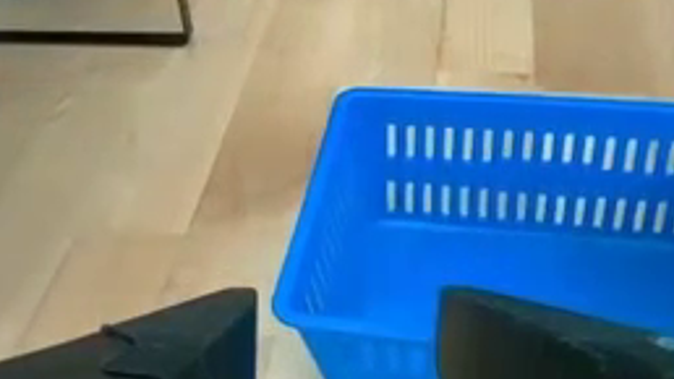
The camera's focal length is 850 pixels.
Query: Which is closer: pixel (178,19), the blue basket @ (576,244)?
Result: The blue basket @ (576,244).
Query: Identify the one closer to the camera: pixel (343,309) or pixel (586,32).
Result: Pixel (343,309).
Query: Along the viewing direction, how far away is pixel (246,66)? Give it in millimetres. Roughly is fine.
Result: About 450 mm.
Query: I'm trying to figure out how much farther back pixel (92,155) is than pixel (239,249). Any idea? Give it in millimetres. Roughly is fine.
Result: About 53 mm.
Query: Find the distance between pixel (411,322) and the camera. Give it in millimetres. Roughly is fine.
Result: About 313 mm.
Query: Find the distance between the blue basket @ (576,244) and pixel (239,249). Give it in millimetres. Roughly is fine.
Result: About 132 mm.
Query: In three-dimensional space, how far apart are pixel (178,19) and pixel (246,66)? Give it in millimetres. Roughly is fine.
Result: About 72 mm.
